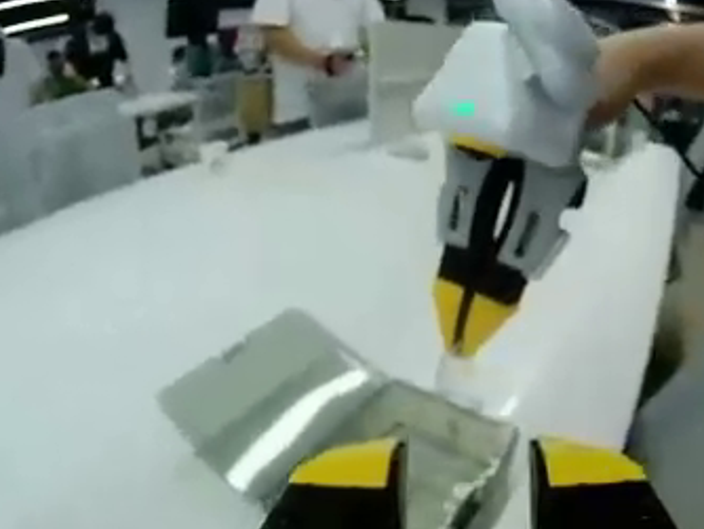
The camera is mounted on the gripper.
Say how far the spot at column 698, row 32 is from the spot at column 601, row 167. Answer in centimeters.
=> approx. 102.4 cm
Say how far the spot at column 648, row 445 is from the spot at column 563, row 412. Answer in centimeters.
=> approx. 8.8 cm
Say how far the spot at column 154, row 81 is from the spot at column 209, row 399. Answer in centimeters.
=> approx. 554.1 cm
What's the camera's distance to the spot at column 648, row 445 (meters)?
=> approx. 0.309 m
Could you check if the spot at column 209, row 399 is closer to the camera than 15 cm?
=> no
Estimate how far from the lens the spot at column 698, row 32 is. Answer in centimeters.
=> approx. 18.8 cm
